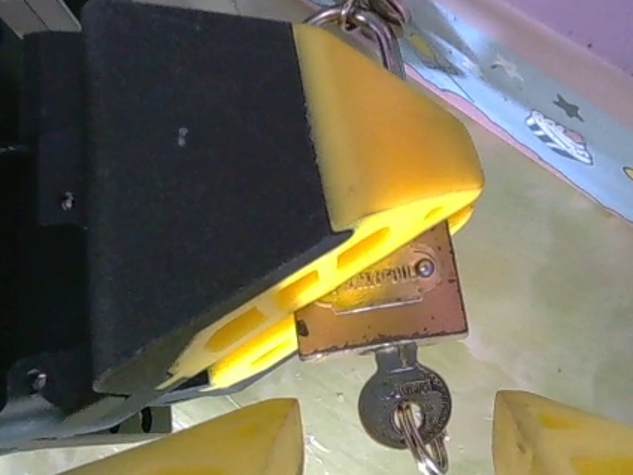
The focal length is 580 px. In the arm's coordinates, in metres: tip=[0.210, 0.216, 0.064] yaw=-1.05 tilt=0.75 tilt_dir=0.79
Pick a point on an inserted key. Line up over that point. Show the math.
Inserted key: pixel (406, 402)
Going straight down, the gripper lands at: (406, 419)
Error right in the image ≈ 0.000 m
Error up in the image ≈ 0.004 m
Image right, in the arm's axes = (cos(yaw), sin(yaw)) = (cos(-1.05), sin(-1.05)) = (0.498, -0.867)
Image up, in the arm's axes = (-sin(yaw), cos(yaw)) = (0.867, 0.498)
Move = error right × image right + error up × image up = 0.000 × (0.498, -0.867) + 0.004 × (0.867, 0.498) = (0.003, 0.002) m
Target = tip + move = (0.210, 0.216) + (0.003, 0.002) = (0.213, 0.218) m
Length of the move = √(0.003² + 0.002²) = 0.004 m
Lined up before moving (within 0.02 m)? 0.004 < 0.02, so yes
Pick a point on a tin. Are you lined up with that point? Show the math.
Tin: pixel (620, 30)
Going straight down, the gripper lands at: (406, 419)
Error right in the image ≈ 0.038 m
Error up in the image ≈ 0.053 m
Image right, in the arm's axes = (cos(yaw), sin(yaw)) = (cos(-1.05), sin(-1.05)) = (0.498, -0.867)
Image up, in the arm's axes = (-sin(yaw), cos(yaw)) = (0.867, 0.498)
Move = error right × image right + error up × image up = 0.038 × (0.498, -0.867) + 0.053 × (0.867, 0.498) = (0.065, -0.007) m
Target = tip + move = (0.210, 0.216) + (0.065, -0.007) = (0.275, 0.209) m
Length of the move = √(0.065² + (-0.007)²) = 0.065 m
Lined up (within 0.02 m)? 0.065 ≥ 0.02, so no
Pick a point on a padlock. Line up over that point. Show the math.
Padlock: pixel (390, 300)
Going straight down, the gripper lands at: (406, 419)
Error right in the image ≈ -0.001 m
Error up in the image ≈ 0.020 m
Image right, in the arm's axes = (cos(yaw), sin(yaw)) = (cos(-1.05), sin(-1.05)) = (0.498, -0.867)
Image up, in the arm's axes = (-sin(yaw), cos(yaw)) = (0.867, 0.498)
Move = error right × image right + error up × image up = -0.001 × (0.498, -0.867) + 0.020 × (0.867, 0.498) = (0.017, 0.011) m
Target = tip + move = (0.210, 0.216) + (0.017, 0.011) = (0.227, 0.227) m
Length of the move = √(0.017² + 0.011²) = 0.02025 m
Lined up before moving (within 0.02 m)? 0.02025 ≥ 0.02, so no
